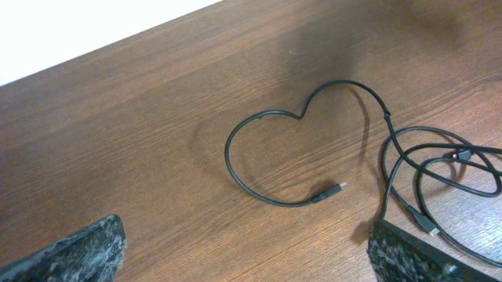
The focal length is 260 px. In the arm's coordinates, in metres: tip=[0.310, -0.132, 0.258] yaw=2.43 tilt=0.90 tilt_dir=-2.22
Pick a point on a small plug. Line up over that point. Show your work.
Small plug: pixel (426, 223)
Where the gripper would land: (264, 252)
Offset right in the image ≈ 0.215 m
Offset up in the image ≈ 0.036 m
Image right, in the arm's axes = (cos(yaw), sin(yaw)) = (cos(2.43), sin(2.43)) = (-0.757, 0.653)
Image up, in the arm's axes = (-sin(yaw), cos(yaw)) = (-0.653, -0.757)
Move = offset right * image right + offset up * image up = 0.215 * (-0.757, 0.653) + 0.036 * (-0.653, -0.757) = (-0.186, 0.113) m
Target = tip + move = (0.310, -0.132) + (-0.186, 0.113) = (0.124, -0.019) m
Distance to move = sqrt((-0.186)^2 + 0.113^2) = 0.218 m
Lined up already (within 0.02 m)? 0.218 >= 0.02, so no
